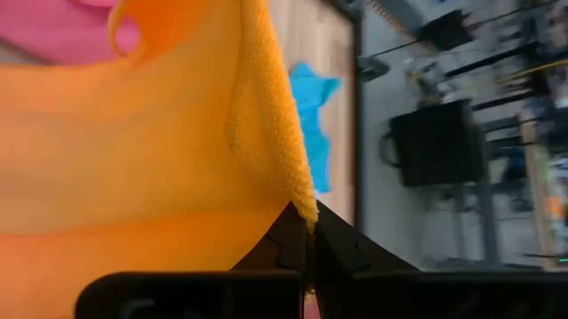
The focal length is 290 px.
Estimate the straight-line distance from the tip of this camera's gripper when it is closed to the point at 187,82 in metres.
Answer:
0.138

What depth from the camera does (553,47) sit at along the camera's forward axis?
2423 millimetres

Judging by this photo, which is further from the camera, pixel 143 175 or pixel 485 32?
pixel 485 32

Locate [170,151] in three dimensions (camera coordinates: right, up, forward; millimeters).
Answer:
(-77, 6, 200)

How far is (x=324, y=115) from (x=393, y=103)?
2305 mm

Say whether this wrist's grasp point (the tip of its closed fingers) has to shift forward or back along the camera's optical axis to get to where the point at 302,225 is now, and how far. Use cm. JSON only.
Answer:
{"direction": "back", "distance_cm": 2.8}

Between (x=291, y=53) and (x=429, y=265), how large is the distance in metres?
2.714

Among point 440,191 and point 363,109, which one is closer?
point 363,109

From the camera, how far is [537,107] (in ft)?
7.938

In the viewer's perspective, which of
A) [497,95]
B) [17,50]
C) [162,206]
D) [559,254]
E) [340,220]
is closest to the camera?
[340,220]

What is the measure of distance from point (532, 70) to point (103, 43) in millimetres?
3295

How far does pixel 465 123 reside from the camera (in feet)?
6.783

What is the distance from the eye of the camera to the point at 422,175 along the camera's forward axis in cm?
234.7

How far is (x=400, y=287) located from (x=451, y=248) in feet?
11.150

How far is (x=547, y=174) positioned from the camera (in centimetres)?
227.6

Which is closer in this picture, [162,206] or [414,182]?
[162,206]

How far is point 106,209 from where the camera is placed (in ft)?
0.673

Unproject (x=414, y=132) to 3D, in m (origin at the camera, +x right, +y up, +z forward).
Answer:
(1.077, 0.230, 2.321)

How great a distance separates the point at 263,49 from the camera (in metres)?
0.107

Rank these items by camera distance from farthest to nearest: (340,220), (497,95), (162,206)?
(497,95) > (162,206) > (340,220)

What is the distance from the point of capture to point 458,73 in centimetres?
315.9

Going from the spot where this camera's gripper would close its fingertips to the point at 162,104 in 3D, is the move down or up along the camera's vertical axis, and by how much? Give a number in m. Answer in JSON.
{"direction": "up", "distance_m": 0.059}

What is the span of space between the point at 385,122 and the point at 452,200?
1.189 meters

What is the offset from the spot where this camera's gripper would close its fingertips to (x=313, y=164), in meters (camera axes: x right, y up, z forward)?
(0.042, 0.013, 0.370)

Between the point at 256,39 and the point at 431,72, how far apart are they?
3.683 metres

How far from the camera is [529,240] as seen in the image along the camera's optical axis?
239.4 centimetres

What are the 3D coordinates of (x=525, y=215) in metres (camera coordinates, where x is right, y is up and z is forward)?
(2.088, -0.470, 2.437)
